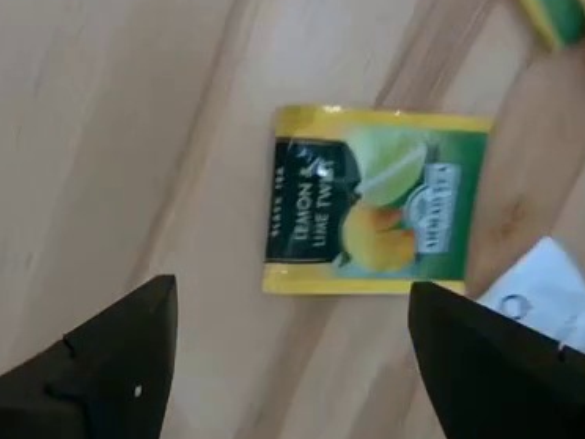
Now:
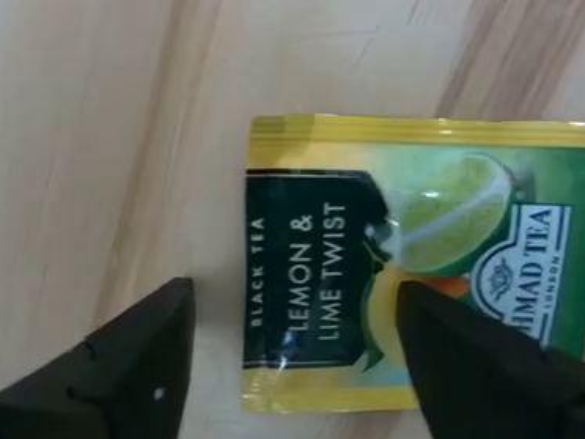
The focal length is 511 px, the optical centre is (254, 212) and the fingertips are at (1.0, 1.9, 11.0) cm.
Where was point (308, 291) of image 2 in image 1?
[308, 214]
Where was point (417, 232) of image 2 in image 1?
[375, 179]
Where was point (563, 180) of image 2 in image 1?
[455, 149]
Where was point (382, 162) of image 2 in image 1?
[355, 135]
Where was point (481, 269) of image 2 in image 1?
[411, 202]
